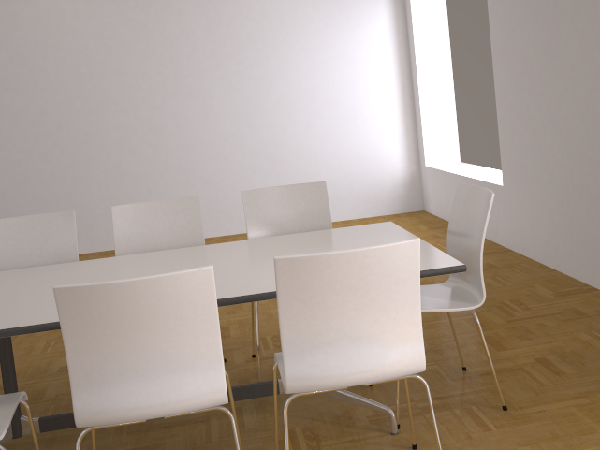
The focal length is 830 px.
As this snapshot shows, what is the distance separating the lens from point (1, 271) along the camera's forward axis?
161 inches

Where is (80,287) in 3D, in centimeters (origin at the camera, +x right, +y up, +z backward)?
(-65, -18, -252)

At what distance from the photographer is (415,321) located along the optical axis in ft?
9.09

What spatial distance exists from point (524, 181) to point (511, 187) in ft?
0.96

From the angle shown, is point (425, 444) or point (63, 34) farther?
point (63, 34)

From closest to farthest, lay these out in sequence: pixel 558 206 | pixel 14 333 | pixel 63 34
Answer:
1. pixel 14 333
2. pixel 558 206
3. pixel 63 34

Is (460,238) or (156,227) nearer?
(460,238)

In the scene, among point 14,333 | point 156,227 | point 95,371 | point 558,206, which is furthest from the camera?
point 558,206

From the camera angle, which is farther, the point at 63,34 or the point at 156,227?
the point at 63,34

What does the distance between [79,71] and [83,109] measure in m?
0.40

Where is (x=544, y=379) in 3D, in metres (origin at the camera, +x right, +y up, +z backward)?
(1.13, -0.72, -3.86)

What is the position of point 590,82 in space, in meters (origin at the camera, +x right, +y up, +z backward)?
(1.79, 0.87, -4.97)

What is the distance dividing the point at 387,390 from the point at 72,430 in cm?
146

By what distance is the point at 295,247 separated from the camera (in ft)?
12.7

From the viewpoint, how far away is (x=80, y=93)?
866 cm

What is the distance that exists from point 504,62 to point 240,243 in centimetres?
318

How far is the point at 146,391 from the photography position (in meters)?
2.67

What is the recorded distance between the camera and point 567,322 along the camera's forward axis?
4669 millimetres

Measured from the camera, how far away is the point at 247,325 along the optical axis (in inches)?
212

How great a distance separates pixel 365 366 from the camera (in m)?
2.74

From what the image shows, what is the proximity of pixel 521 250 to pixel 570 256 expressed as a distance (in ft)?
2.91

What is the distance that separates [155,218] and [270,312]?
1371 mm

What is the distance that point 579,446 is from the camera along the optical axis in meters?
3.15
